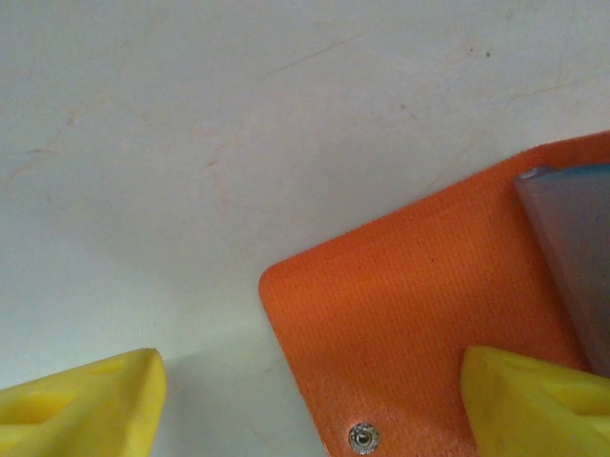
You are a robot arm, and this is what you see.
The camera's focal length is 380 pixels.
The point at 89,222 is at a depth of 4.2 inches.
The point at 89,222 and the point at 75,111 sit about 1.2 inches from each other.
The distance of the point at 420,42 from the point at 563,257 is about 2.4 inches.
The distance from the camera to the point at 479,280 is 3.8 inches.
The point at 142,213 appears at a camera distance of 4.1 inches.
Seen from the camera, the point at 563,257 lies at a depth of 3.3 inches.
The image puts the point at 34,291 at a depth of 4.4 inches.
